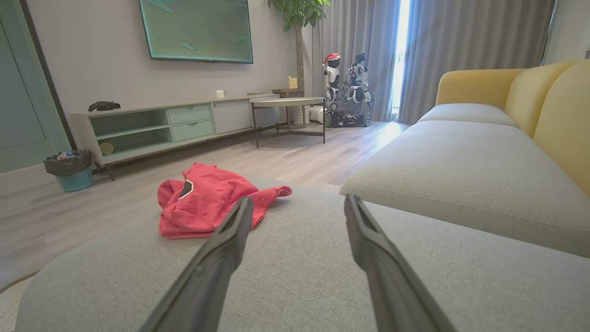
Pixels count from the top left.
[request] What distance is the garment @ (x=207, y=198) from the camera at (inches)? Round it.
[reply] Roughly 14 in from the viewpoint.
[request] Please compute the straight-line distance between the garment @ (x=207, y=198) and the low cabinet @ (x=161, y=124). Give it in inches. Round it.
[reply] Straight line: 77 in.
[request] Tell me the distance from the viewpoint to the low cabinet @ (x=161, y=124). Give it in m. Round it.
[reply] Close to 1.95 m.
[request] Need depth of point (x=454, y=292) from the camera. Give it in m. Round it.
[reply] 0.23 m from the camera.
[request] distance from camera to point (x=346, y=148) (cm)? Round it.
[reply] About 223 cm.
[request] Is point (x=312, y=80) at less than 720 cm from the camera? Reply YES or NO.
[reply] YES
